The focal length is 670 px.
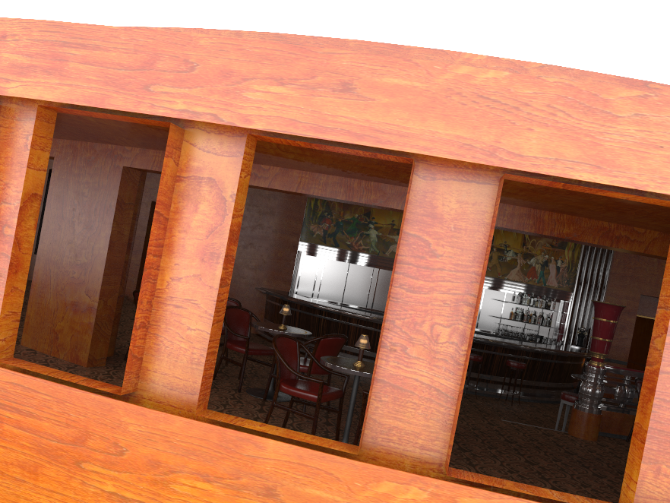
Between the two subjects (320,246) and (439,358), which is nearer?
(439,358)

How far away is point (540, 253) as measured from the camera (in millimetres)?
15310

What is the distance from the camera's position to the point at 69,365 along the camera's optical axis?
6.62 metres

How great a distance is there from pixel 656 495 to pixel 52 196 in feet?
20.5

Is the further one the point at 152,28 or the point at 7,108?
the point at 152,28

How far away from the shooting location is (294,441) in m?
3.41

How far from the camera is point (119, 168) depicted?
22.0 ft

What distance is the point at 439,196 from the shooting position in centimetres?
336

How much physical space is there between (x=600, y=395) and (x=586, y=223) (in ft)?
10.3

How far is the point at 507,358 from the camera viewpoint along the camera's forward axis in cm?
1253

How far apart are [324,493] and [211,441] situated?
61 centimetres

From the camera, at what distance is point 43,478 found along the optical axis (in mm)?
3472

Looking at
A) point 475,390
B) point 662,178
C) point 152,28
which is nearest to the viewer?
point 662,178

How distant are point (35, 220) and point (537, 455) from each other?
515 centimetres

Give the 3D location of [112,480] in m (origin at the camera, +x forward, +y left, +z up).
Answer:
(3.37, 1.14, -1.17)

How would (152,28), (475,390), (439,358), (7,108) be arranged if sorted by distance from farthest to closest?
1. (475,390)
2. (152,28)
3. (7,108)
4. (439,358)

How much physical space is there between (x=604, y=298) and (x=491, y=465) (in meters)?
10.2

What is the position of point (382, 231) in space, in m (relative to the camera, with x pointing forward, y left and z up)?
(15.28, -1.07, 0.45)

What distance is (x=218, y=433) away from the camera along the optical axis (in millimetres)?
3268

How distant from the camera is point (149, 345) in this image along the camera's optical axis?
3.60 m

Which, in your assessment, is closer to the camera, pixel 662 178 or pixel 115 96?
pixel 662 178

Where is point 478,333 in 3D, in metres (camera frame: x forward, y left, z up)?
(15.02, -3.18, -1.82)

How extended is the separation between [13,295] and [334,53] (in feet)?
7.32
